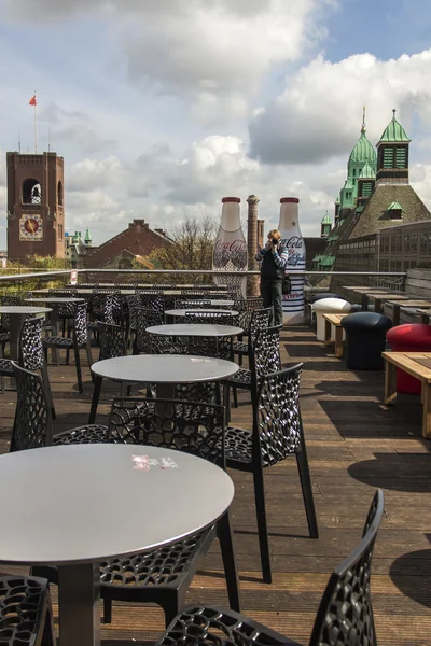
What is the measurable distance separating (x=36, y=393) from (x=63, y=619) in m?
1.19

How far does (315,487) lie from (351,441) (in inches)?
39.5

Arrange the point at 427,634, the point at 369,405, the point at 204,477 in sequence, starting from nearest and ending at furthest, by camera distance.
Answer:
the point at 204,477
the point at 427,634
the point at 369,405

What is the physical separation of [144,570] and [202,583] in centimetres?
86

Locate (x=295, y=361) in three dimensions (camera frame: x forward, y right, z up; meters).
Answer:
(8.25, 1.05, -0.50)

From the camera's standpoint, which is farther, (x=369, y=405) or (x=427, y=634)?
(x=369, y=405)

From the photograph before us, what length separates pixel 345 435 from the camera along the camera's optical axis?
4.78 metres

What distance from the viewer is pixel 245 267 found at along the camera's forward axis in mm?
13359

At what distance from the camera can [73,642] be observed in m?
1.43

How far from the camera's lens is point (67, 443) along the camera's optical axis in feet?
9.57

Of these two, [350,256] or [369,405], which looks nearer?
[369,405]

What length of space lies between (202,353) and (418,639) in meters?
2.41

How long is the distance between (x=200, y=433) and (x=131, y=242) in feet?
256

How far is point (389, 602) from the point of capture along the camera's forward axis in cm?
244

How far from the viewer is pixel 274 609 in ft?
7.80

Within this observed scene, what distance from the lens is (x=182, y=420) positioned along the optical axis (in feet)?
7.80

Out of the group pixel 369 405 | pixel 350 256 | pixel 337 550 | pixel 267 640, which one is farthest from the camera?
pixel 350 256

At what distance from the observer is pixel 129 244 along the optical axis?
79.2 m

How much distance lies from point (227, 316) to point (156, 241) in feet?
243

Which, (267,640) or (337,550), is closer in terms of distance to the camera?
(267,640)

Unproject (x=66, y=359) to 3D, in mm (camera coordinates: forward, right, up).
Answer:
(7938, -1872, -453)

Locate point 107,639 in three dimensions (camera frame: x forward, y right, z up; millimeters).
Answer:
(2188, -374, -1093)

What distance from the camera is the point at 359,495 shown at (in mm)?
3547
